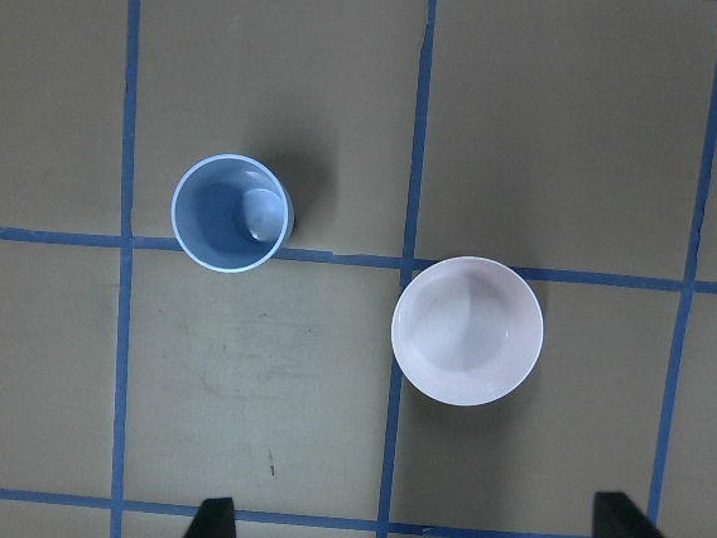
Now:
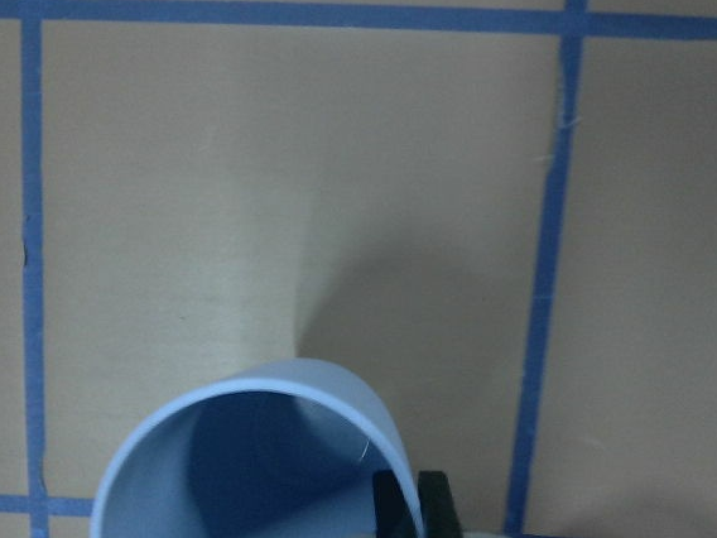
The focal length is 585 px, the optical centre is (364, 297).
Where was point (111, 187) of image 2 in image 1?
[179, 48]
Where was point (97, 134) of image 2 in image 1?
[172, 17]
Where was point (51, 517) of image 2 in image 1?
[134, 249]
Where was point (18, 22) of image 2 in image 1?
out of view
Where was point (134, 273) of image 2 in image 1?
[190, 98]
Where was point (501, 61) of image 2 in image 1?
out of view
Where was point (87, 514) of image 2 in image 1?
[156, 246]
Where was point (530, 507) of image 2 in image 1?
[414, 238]
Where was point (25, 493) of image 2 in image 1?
[119, 233]
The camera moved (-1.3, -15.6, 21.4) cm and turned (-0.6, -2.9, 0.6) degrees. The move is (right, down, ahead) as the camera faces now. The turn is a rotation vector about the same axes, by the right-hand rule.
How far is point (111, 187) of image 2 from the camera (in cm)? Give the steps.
In image 1: (179, 48)
Lens distortion: small
With the camera's turn undone = (179, 48) rotated by (0.6, 2.9, -0.6) degrees = (208, 46)
Shift in y = 46 − 187 = -141 px
Pixels from centre = 46 − 297 = -251 px
Depth = (focal length × move down − pixels from centre × move ahead) / shift = (585 × (-15.6) − (-251) × 21.4) / (-141) = (-9126 − (-5371.4)) / (-141) = -3754.6 / (-141) = 26.6 cm
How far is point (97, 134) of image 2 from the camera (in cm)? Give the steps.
In image 1: (172, 17)
Lens distortion: small
With the camera's turn undone = (172, 17) rotated by (0.6, 2.9, -0.6) degrees = (201, 16)
Shift in y = 16 − 134 = -118 px
Pixels from centre = 16 − 297 = -281 px
Depth = (focal length × move down − pixels from centre × move ahead) / shift = (585 × (-15.6) − (-281) × 21.4) / (-118) = (-9126 − (-6013.4)) / (-118) = -3112.6 / (-118) = 26.4 cm
